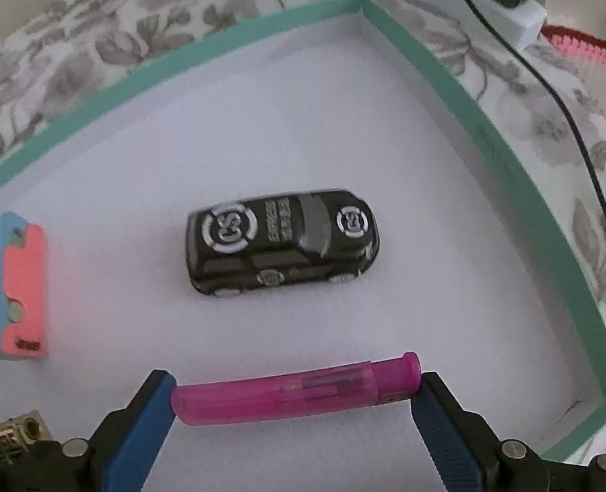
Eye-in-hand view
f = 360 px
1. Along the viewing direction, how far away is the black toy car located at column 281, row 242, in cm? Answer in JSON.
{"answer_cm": 11.8}
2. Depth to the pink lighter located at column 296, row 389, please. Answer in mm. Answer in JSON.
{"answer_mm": 104}
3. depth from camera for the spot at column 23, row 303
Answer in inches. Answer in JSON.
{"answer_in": 5.1}
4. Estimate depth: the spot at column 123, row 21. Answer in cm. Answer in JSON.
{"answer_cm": 22.2}
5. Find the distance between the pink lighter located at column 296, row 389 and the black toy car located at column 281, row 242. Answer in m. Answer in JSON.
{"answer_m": 0.047}
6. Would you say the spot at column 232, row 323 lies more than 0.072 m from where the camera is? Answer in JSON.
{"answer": true}
